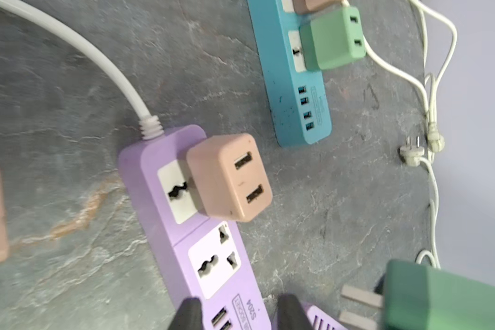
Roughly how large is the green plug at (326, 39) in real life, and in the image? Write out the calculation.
Actual size ~ 4.9 cm
Edges: (302, 44), (362, 33)
Size in pixels = sqrt((362 - 302)**2 + (44 - 33)**2) = 61 px
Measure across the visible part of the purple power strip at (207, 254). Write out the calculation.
Actual size ~ 5.6 cm
Edges: (160, 274), (242, 241)
Size in pixels = sqrt((242 - 160)**2 + (274 - 241)**2) = 88 px
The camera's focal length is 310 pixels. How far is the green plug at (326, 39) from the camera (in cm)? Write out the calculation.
Depth = focal length * actual size / size in pixels = 310 * 4.9 / 61 = 24.9 cm
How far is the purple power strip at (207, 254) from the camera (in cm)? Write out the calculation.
Depth = focal length * actual size / size in pixels = 310 * 5.6 / 88 = 19.7 cm
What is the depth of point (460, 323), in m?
0.101
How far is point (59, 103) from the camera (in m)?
0.176
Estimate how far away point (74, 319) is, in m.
0.173
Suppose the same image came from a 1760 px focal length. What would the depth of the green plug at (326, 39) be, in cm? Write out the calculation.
Depth = focal length * actual size / size in pixels = 1760 * 4.9 / 61 = 141.4 cm
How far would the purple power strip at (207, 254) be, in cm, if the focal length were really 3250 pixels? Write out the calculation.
Depth = focal length * actual size / size in pixels = 3250 * 5.6 / 88 = 206.8 cm
